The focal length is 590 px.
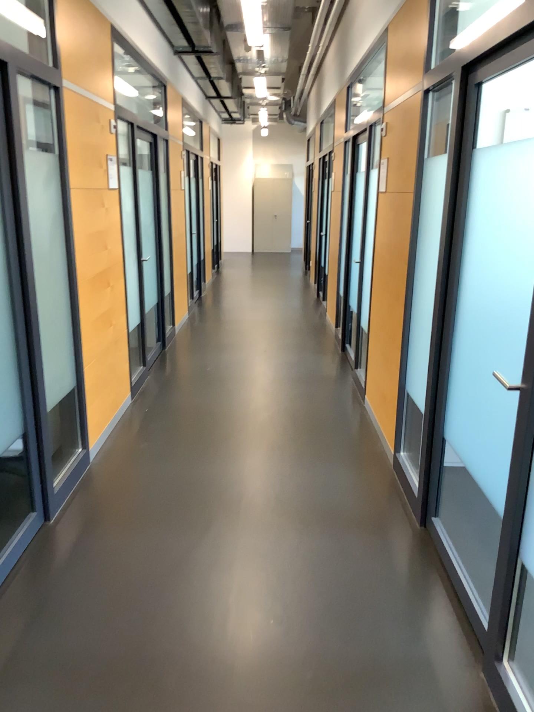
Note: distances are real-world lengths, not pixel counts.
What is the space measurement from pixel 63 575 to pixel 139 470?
996 millimetres

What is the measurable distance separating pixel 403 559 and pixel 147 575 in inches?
44.0

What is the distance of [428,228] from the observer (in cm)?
289

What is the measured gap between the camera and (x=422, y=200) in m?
3.03

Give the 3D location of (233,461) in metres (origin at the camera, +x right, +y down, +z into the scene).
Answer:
(-0.19, 0.68, 3.55)

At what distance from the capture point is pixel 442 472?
3314 millimetres

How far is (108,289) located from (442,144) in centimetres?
234

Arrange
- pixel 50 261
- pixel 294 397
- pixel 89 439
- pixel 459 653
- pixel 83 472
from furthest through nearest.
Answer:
pixel 294 397 → pixel 89 439 → pixel 83 472 → pixel 50 261 → pixel 459 653

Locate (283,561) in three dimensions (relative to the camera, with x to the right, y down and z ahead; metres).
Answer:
(0.08, 0.94, 2.60)

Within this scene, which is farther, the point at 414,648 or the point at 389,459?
the point at 389,459

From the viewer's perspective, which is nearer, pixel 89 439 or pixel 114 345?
pixel 89 439

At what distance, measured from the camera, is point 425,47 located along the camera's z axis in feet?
9.55

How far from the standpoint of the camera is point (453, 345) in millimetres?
2484

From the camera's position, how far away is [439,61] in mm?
2629

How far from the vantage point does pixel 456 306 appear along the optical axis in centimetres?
244

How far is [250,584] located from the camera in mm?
2445

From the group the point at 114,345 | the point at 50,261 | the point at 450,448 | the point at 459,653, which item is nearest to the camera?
the point at 459,653

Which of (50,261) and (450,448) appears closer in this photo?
(450,448)

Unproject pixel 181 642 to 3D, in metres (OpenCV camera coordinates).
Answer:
(-0.31, 1.06, 2.12)

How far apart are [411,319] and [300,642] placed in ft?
5.65

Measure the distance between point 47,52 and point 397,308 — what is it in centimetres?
226

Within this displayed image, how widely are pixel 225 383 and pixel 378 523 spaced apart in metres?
2.32

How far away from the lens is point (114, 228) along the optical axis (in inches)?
158
